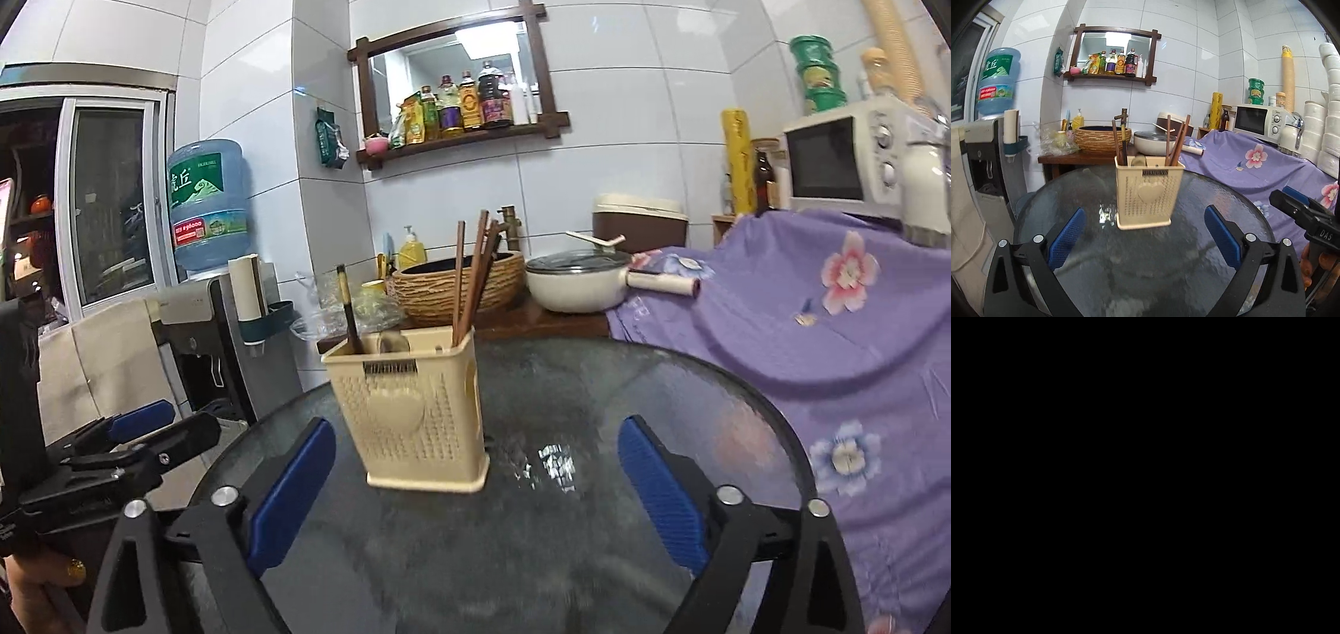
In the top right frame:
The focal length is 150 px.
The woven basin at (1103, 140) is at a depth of 81 centimetres.
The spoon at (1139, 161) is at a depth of 34 centimetres.
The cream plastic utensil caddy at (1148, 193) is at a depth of 30 centimetres.
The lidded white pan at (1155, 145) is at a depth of 87 centimetres.
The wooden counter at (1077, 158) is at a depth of 77 centimetres.
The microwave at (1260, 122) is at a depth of 78 centimetres.
